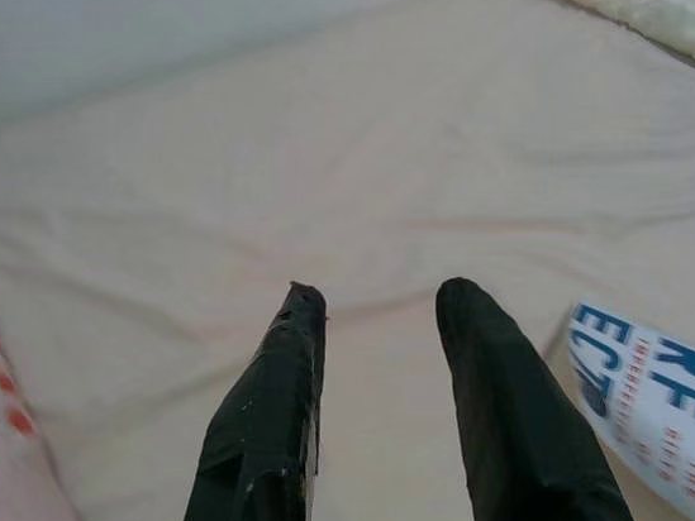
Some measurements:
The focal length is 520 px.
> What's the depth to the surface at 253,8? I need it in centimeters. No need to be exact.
81 centimeters
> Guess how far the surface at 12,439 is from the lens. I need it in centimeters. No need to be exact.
32 centimeters
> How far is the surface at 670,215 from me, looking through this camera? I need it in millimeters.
491 millimeters
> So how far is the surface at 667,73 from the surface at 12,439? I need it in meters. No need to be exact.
0.75 meters
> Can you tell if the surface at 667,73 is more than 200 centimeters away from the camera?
nope
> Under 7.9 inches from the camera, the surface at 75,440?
nope
